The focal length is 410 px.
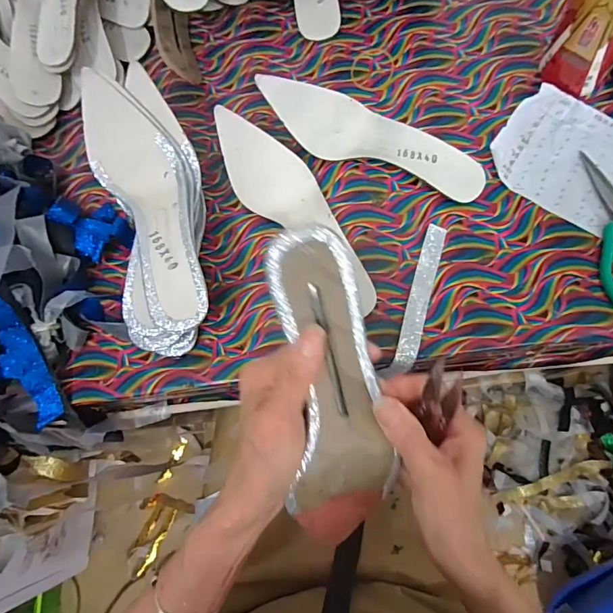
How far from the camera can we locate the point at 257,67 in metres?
0.533

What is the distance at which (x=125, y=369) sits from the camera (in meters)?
0.435

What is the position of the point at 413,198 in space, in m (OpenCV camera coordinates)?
(0.119, -0.117, 0.449)

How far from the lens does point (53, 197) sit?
0.482 metres

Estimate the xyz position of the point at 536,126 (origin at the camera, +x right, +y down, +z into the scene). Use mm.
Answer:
(258, -200, 455)

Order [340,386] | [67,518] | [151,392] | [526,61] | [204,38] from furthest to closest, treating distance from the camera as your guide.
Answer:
[67,518]
[204,38]
[526,61]
[151,392]
[340,386]

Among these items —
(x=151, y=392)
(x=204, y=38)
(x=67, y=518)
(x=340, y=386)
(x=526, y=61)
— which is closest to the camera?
(x=340, y=386)

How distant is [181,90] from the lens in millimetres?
528

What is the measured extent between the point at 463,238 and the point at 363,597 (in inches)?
14.54

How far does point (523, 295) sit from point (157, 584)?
1.310ft

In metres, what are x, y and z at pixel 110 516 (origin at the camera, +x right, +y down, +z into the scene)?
(-0.508, 0.550, 1.089)

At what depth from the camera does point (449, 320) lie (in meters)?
0.405

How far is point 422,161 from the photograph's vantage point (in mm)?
446

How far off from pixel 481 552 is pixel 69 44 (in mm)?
648

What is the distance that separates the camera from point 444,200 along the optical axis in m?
0.440

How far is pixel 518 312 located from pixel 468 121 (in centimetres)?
22.8

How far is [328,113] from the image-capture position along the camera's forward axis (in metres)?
0.463

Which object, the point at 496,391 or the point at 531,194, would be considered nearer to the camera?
the point at 531,194

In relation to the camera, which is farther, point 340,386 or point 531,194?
point 531,194

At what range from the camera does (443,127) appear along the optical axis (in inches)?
18.54

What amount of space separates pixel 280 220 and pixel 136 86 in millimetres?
184

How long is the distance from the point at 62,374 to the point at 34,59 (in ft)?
1.252
